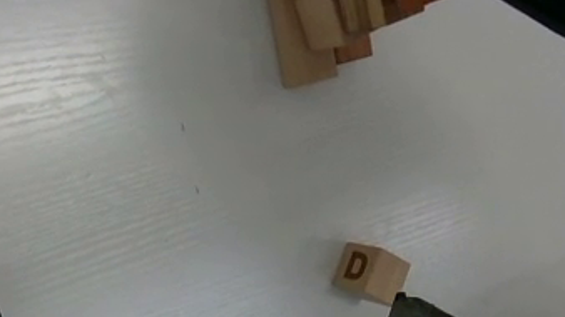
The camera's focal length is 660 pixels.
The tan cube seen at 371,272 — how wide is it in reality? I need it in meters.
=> Around 0.041 meters across.
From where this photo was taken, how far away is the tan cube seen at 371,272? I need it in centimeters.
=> It's about 39.2 centimeters away.
